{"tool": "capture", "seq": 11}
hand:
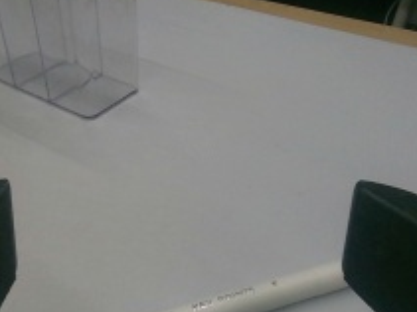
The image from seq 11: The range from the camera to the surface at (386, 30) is 0.511 metres.
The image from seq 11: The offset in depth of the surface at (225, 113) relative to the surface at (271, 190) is 0.066 metres.
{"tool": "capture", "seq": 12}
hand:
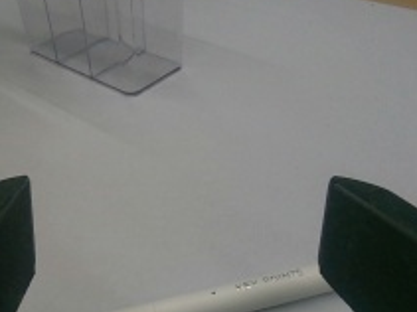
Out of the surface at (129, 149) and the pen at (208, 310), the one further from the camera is the surface at (129, 149).
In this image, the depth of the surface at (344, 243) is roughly 0.096 metres.
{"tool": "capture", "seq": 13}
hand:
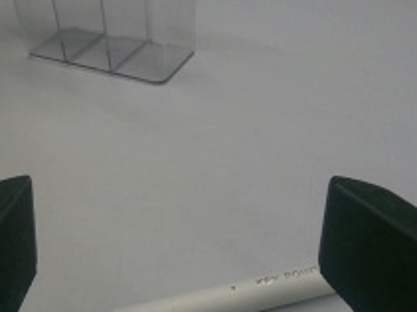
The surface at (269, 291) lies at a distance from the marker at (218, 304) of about 0.020 metres.
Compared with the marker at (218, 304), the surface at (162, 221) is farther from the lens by 0.044 metres.
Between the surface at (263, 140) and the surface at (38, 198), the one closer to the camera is the surface at (38, 198).
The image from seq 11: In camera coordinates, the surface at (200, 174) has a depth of 0.263 metres.
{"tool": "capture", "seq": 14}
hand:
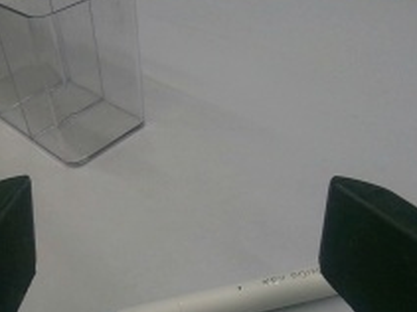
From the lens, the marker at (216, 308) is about 0.159 metres away.
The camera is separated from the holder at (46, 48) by 0.185 metres.
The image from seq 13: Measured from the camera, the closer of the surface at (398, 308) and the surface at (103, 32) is the surface at (398, 308).
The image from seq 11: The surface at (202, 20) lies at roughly 0.469 metres from the camera.
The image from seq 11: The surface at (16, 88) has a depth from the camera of 0.329 metres.
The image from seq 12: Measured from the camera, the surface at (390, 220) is 0.085 metres away.
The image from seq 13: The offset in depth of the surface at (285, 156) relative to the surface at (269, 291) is 0.080 metres.
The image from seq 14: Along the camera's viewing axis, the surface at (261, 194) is 0.222 metres out.
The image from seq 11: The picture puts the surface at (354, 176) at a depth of 0.274 metres.
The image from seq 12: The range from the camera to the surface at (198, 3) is 0.447 metres.
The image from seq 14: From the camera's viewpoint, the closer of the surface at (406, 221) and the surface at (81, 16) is the surface at (406, 221).
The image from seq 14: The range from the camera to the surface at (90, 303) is 0.166 metres.
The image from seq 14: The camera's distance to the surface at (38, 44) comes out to 0.182 metres.
